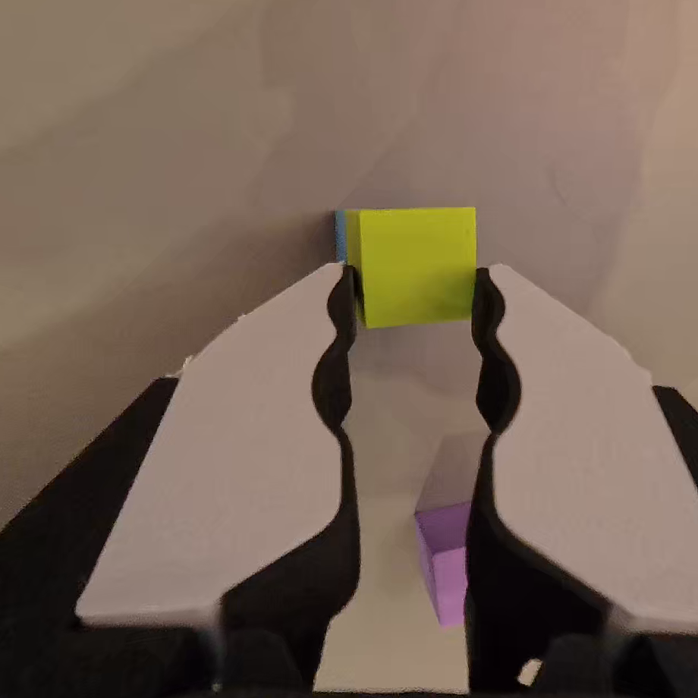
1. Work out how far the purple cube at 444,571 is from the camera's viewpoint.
About 177 millimeters.
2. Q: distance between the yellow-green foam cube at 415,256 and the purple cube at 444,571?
About 97 millimeters.
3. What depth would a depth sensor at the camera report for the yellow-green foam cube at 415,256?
About 130 millimeters.
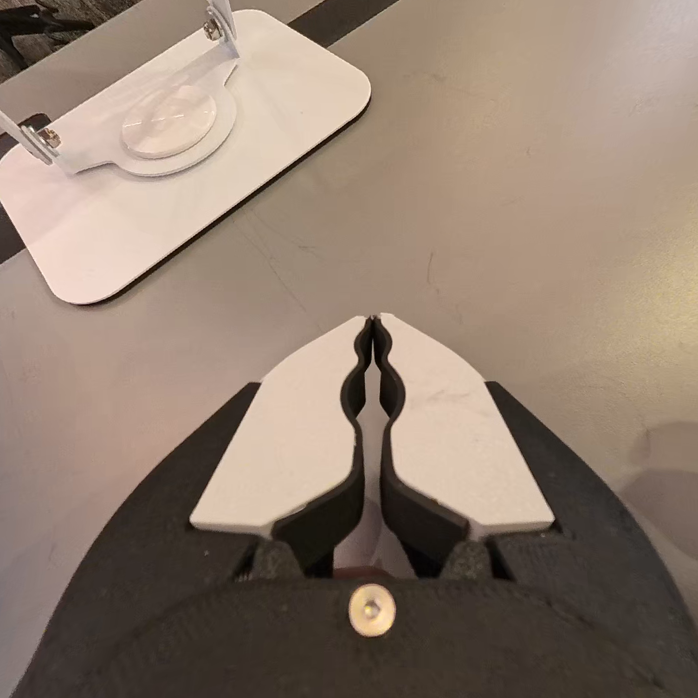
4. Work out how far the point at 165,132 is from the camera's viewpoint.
About 241 millimeters.
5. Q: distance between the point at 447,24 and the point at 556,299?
About 217 millimeters.
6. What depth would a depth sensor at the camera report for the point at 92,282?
About 216 millimeters.
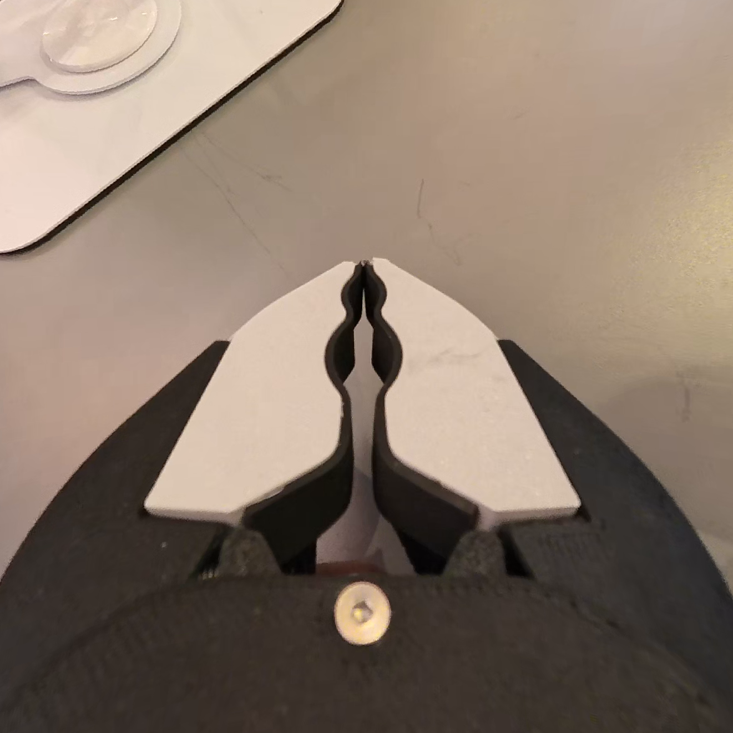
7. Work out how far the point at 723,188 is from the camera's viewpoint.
About 160 millimeters.
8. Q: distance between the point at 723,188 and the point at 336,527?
About 187 millimeters.
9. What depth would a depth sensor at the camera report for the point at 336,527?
About 155 millimeters.
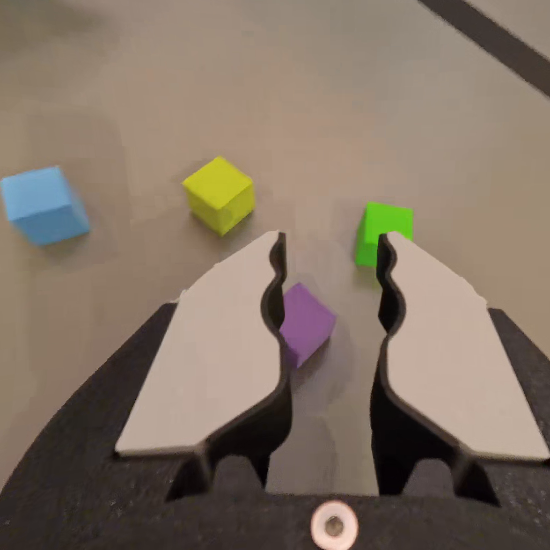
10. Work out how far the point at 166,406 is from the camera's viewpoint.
About 73 millimeters.
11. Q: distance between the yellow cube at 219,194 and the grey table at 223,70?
About 132 millimeters.
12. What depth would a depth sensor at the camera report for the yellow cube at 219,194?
About 197 millimeters.
